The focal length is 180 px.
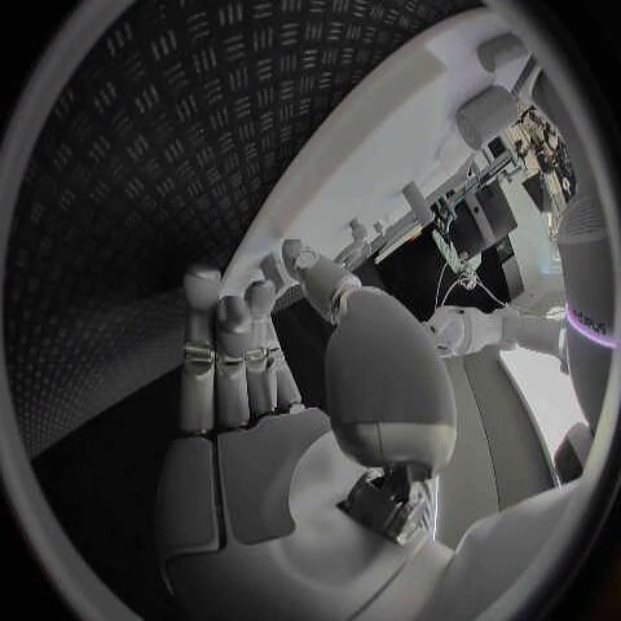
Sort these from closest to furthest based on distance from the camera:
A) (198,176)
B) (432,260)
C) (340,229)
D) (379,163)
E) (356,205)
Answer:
(198,176), (379,163), (356,205), (340,229), (432,260)

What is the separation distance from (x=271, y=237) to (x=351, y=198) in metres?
0.055

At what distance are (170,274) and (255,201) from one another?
5.9cm

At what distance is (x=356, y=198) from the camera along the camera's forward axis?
10.3cm

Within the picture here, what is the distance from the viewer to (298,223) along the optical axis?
3.47 inches

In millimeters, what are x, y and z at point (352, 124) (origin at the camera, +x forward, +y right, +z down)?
(57, 20, -63)

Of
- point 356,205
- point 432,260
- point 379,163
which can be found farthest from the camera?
point 432,260

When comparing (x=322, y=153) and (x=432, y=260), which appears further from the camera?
(x=432, y=260)

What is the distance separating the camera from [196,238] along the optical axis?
0.249ft

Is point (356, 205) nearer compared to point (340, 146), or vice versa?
point (340, 146)

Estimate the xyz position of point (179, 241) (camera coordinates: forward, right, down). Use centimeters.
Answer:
(6.9, -6.2, -2.7)

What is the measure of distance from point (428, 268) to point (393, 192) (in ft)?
9.074

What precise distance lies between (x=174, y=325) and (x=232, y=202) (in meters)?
0.107

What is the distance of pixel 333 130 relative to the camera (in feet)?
0.198

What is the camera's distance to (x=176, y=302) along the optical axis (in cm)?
10.3

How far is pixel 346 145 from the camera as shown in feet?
0.203

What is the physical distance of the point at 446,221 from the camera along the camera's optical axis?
94.6cm

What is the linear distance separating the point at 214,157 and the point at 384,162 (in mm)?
89

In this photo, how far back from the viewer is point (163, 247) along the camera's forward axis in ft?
0.211

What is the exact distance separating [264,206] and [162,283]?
7.0cm

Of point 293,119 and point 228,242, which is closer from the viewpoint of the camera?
point 293,119

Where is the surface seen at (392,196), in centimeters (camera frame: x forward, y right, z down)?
(14.1, 8.3, -8.7)

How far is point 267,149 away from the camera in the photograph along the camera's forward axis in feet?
0.203
